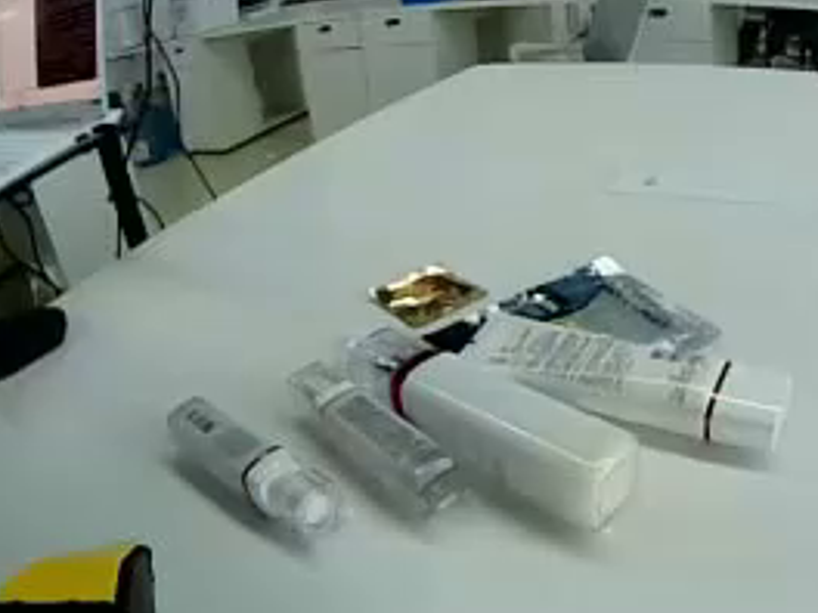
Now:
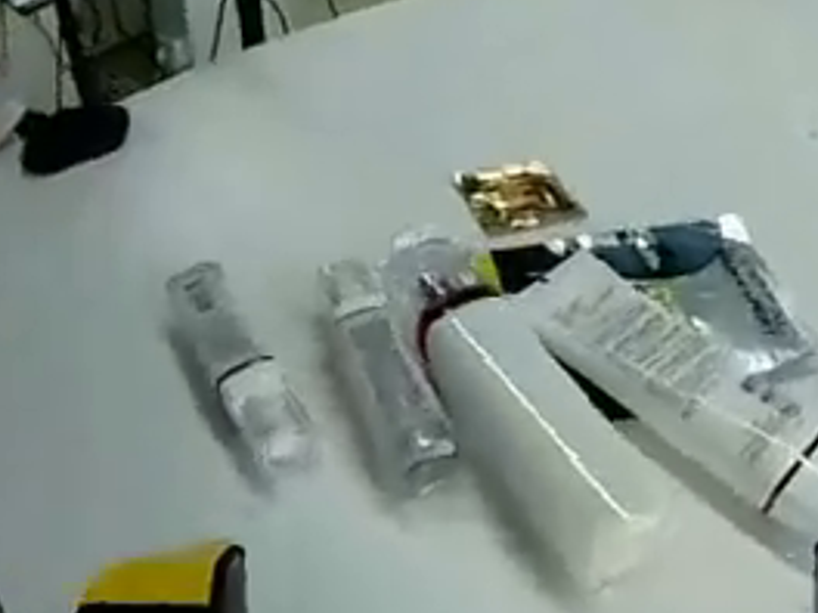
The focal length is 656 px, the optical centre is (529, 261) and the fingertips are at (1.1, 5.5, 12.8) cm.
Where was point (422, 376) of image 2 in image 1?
[406, 422]
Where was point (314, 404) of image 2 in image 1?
[326, 470]
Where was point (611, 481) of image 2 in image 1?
[581, 449]
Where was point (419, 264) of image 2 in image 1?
[372, 353]
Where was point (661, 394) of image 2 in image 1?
[594, 381]
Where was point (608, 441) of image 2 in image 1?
[569, 421]
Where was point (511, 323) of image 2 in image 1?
[460, 370]
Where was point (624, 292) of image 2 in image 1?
[539, 328]
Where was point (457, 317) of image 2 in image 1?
[418, 376]
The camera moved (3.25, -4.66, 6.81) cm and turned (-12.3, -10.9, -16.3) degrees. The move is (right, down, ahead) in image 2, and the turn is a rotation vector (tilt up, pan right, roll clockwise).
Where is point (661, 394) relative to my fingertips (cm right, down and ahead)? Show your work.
Same point in image 1: (594, 381)
Lens distortion: small
Without the rotation = (594, 381) rotated by (12.3, 10.9, 16.3) degrees = (703, 273)
Shift in y = 273 − 394 = -121 px
Pixels from centre = 273 − 261 = 12 px
Depth = (focal length × move down − pixels from centre × move ahead) / shift = (656 × (-4.66) − 12 × 6.81) / (-121) = (-3056.96 − 81.72) / (-121) = -3138.68 / (-121) = 25.9 cm
Right of the camera ≈ 5.4 cm
Down from the camera ≈ 5.4 cm
From the fingertips = (right, down, depth) − fingertips = (5.4, 5.4, 25.9) − (1.1, 5.5, 12.8) = (4.3, -0.1, 13.1) cm
Is that point where the fingertips would close? no
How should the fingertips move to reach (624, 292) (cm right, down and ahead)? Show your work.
Same point in image 1: (539, 328)
Lens distortion: small
Without the rotation = (539, 328) rotated by (12.3, 10.9, 16.3) degrees = (665, 206)
Shift in y = 206 − 292 = -86 px
Pixels from centre = 206 − 261 = -55 px
Depth = (focal length × move down − pixels from centre × move ahead) / shift = (656 × (-4.66) − (-55) × 6.81) / (-86) = (-3056.96 − (-374.55)) / (-86) = -2682.41 / (-86) = 31.2 cm
Right of the camera = (x − centre x) × depth / focal length = (624 − 529) × 31.2 / 656 = 4.5 cm
Down from the camera = (y − centre y) × depth / focal length = (292 − 261) × 31.2 / 656 = 1.5 cm
From the fingertips = (right, down, depth) − fingertips = (4.5, 1.5, 31.2) − (1.1, 5.5, 12.8) = (3.4, -4.0, 18.4) cm
Is that point where the fingertips would close? no
